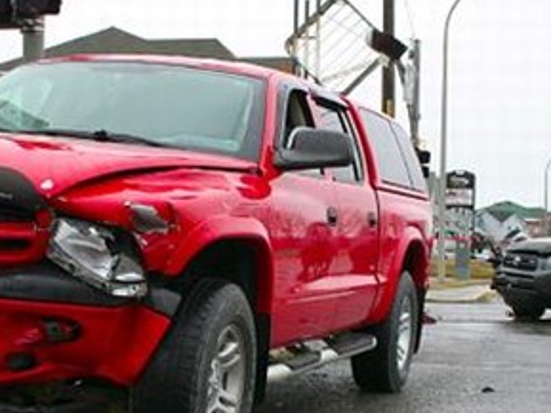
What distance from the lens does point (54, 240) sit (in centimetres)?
416

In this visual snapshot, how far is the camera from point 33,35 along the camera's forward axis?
9.37 metres

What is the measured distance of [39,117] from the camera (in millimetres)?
5625

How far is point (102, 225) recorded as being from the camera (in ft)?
13.8

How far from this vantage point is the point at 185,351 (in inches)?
177

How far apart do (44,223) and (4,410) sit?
253cm

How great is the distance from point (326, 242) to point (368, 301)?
1154 millimetres

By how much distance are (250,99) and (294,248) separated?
33.6 inches

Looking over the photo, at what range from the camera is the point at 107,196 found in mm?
4226

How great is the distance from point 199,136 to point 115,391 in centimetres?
151

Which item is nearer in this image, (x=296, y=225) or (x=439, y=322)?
(x=296, y=225)

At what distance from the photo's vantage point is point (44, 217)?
4.15m

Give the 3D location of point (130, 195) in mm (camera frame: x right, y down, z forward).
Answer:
(-562, -44, 4289)

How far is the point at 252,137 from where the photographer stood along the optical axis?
5.59 m

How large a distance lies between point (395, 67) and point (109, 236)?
18.7 meters

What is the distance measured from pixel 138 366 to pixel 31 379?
1.37ft

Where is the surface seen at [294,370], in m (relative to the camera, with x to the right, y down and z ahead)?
(0.10, 0.88, 5.92)

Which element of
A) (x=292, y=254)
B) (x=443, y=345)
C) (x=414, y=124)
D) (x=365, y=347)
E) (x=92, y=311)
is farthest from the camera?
(x=414, y=124)

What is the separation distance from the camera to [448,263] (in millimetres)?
50595

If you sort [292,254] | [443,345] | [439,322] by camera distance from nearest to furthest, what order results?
[292,254] < [443,345] < [439,322]

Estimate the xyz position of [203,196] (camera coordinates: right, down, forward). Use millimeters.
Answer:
(-303, -39, 4624)

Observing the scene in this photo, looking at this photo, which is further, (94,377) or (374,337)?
(374,337)
